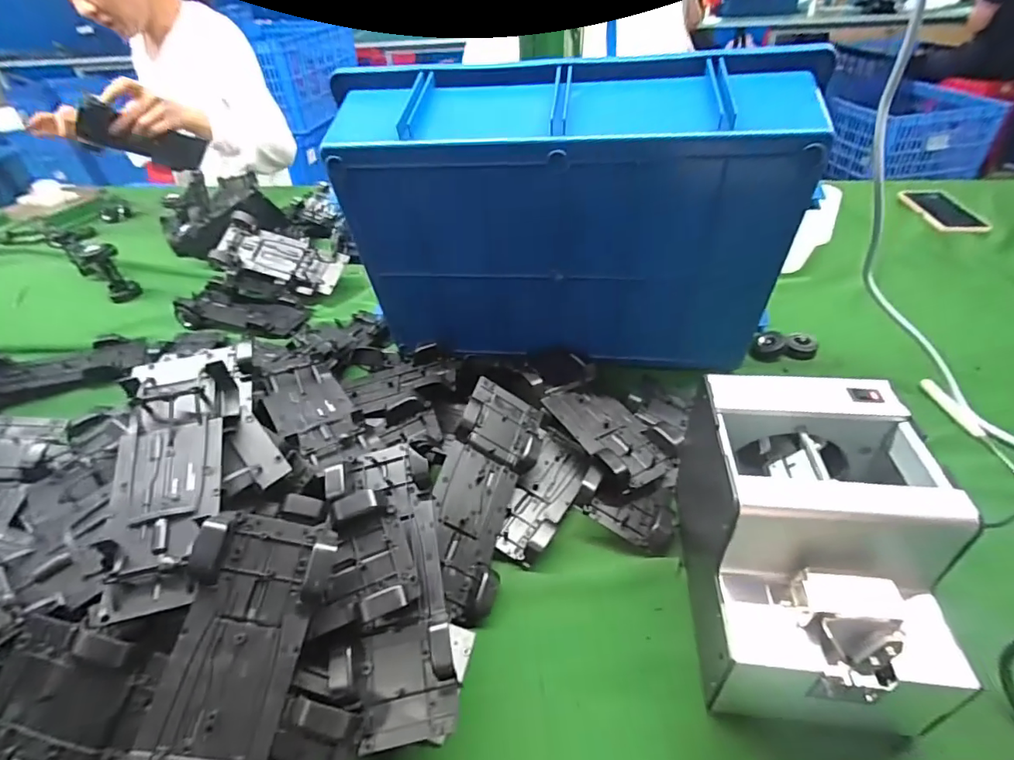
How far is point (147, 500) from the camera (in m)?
0.329
